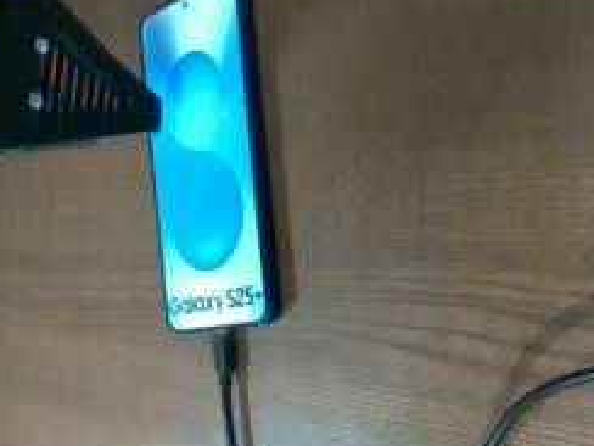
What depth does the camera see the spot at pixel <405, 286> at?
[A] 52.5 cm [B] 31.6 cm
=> [B] 31.6 cm
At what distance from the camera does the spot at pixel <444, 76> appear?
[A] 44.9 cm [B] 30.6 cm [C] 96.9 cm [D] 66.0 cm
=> [B] 30.6 cm
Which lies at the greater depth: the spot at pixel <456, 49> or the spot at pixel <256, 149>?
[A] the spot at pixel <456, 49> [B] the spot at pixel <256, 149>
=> [B] the spot at pixel <256, 149>
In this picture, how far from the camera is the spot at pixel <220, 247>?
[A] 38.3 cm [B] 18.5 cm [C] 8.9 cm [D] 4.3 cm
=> [A] 38.3 cm
